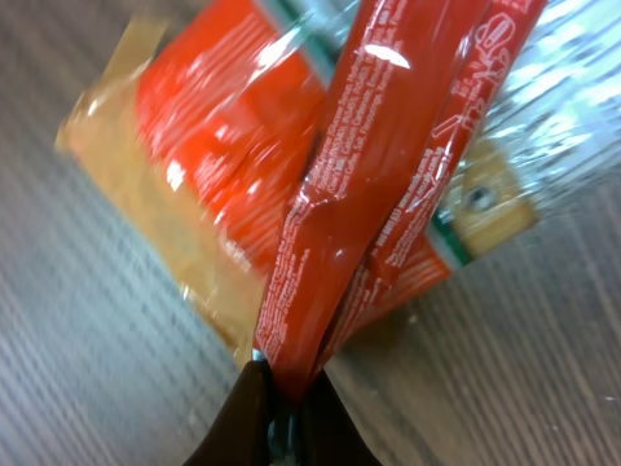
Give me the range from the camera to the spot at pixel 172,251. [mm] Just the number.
110
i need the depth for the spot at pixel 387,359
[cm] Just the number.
12.6
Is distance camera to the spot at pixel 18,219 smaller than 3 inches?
no
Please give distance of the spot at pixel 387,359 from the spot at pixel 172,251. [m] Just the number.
0.070
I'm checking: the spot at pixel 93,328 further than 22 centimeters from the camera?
no
